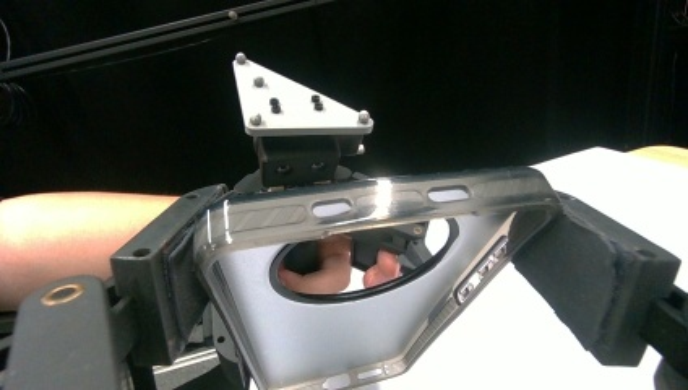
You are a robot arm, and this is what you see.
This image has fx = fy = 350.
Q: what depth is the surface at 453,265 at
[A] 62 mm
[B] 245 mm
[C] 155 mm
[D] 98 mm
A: D
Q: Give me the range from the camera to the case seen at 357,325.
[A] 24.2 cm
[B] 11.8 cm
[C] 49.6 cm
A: B
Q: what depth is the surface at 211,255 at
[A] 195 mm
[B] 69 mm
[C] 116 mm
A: B
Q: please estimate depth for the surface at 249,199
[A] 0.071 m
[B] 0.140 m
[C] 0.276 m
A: A
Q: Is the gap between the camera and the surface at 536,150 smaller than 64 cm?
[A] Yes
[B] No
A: B
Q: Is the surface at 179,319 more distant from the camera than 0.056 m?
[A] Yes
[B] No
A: A
